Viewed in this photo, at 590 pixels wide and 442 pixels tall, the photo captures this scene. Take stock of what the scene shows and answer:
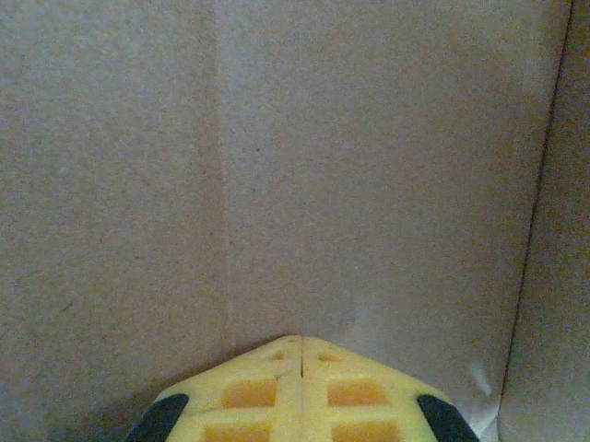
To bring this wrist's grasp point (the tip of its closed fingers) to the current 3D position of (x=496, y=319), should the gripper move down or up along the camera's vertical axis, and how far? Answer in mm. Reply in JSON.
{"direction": "down", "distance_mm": 21}

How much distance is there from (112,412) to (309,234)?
57 millimetres

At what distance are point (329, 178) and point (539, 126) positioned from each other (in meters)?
0.162

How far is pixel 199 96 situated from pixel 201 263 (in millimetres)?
33

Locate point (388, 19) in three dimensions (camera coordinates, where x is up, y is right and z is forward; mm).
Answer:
(55, 26, 98)

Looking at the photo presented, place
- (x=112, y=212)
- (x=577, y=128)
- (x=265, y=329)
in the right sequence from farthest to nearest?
(x=577, y=128) → (x=265, y=329) → (x=112, y=212)

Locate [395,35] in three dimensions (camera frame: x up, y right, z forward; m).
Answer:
(0.053, 0.029, 0.102)

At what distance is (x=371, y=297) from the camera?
12.0cm

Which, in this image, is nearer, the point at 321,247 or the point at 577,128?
the point at 321,247

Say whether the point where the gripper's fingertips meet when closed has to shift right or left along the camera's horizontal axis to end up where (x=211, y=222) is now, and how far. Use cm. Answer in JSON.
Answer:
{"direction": "left", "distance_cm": 1.8}

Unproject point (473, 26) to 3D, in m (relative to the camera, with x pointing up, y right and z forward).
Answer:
(0.070, 0.064, 0.129)

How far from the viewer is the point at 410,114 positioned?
0.373 ft

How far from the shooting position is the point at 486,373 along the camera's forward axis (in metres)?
0.214

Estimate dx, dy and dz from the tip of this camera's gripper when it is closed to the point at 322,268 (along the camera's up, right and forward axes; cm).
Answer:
(2.2, 0.7, 0.6)

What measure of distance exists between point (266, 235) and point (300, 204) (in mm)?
12

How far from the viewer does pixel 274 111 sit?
0.261 ft

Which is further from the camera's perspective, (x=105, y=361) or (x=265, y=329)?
(x=265, y=329)

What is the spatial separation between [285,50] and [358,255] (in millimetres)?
60

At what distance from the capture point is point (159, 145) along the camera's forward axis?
0.211 ft

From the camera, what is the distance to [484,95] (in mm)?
144

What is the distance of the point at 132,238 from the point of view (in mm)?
64

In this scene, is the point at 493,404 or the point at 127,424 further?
the point at 493,404

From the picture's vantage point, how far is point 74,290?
60mm

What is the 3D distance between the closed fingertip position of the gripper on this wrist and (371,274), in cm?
3.8

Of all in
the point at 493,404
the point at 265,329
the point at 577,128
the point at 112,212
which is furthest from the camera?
the point at 493,404

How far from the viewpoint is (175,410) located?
59 mm

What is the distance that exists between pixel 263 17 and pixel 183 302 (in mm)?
60
